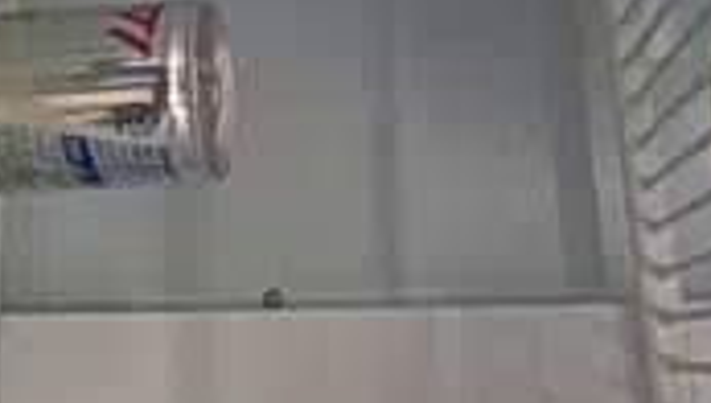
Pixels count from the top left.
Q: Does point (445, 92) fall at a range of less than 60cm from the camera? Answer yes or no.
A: yes
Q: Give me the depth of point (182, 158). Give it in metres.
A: 0.237m
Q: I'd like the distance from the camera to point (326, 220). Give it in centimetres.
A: 40.5cm
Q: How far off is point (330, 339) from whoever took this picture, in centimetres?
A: 37.9cm
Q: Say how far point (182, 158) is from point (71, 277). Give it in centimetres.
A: 19.7cm
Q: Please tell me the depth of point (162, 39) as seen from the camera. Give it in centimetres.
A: 23.2cm
